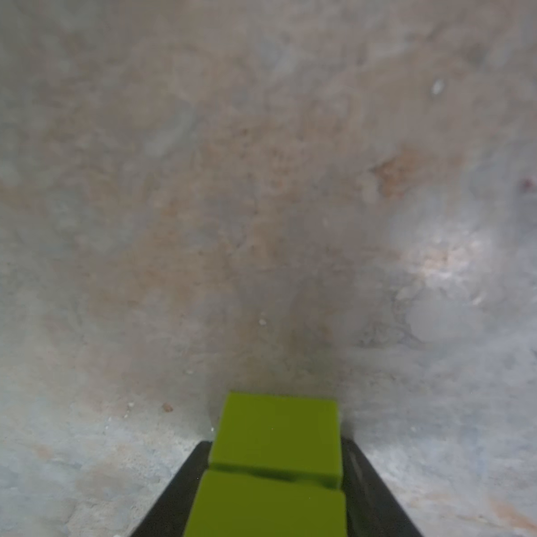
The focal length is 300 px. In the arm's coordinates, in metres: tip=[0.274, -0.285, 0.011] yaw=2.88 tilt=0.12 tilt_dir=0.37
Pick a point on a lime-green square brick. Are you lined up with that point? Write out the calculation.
Lime-green square brick: pixel (243, 506)
Going straight down, the gripper lands at: (278, 452)
Error right in the image ≈ -0.005 m
Error up in the image ≈ 0.018 m, ignoring height (the point only appears below the landing spot because of the viewpoint)
Image right, in the arm's axes = (cos(yaw), sin(yaw)) = (cos(2.88), sin(2.88)) = (-0.966, 0.259)
Image up, in the arm's axes = (-sin(yaw), cos(yaw)) = (-0.259, -0.966)
Move = error right * image right + error up * image up = -0.005 * (-0.966, 0.259) + 0.018 * (-0.259, -0.966) = (0.000, -0.019) m
Target = tip + move = (0.274, -0.285) + (0.000, -0.019) = (0.274, -0.304) m
Length of the move = sqrt(0.000^2 + (-0.019)^2) = 0.019 m
Lined up (within 0.02 m)? 0.019 < 0.02, so yes
